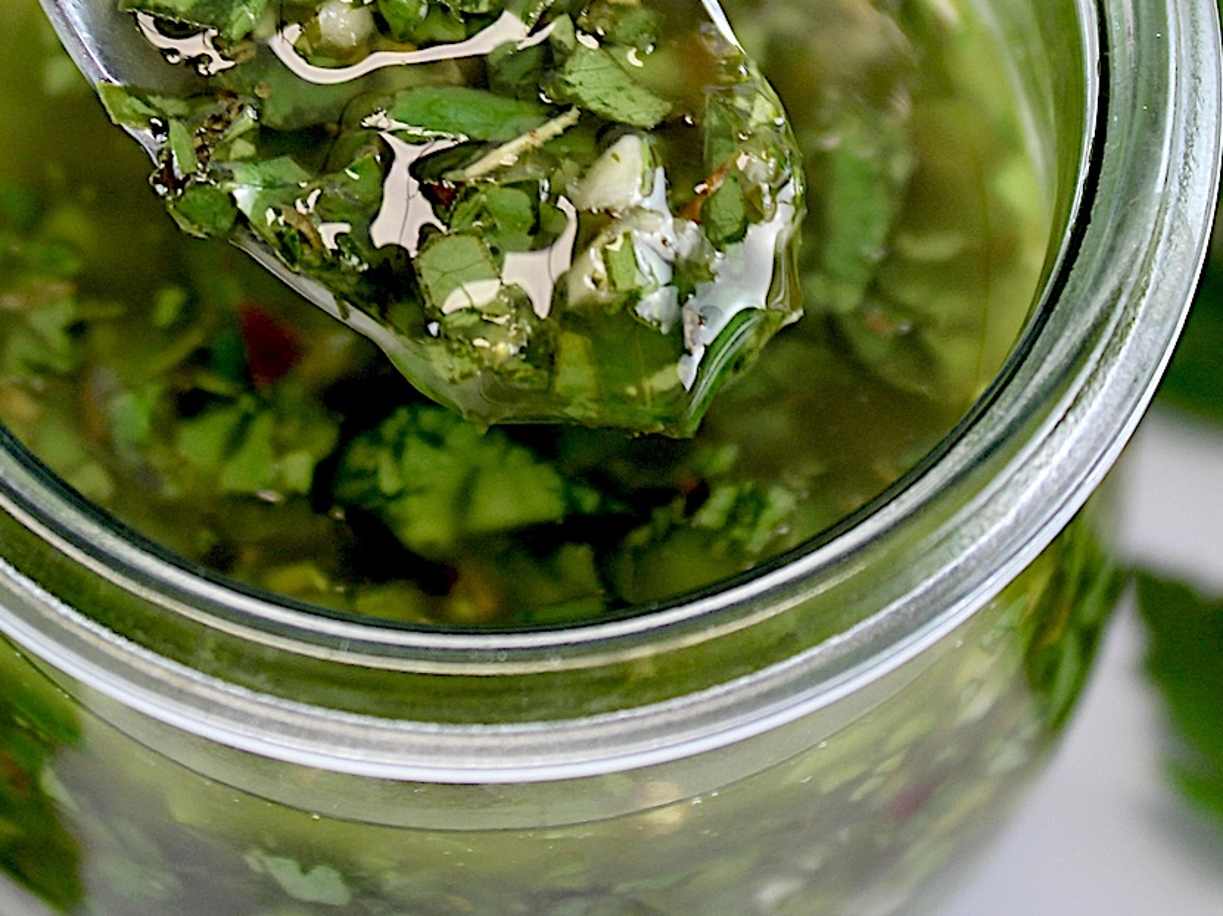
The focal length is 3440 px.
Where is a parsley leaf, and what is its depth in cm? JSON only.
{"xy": [451, 479], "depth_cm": 16.5}
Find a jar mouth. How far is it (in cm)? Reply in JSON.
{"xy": [747, 611], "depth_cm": 14.8}
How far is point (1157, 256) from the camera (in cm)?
15.7
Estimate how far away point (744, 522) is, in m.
0.17
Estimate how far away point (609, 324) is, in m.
0.16
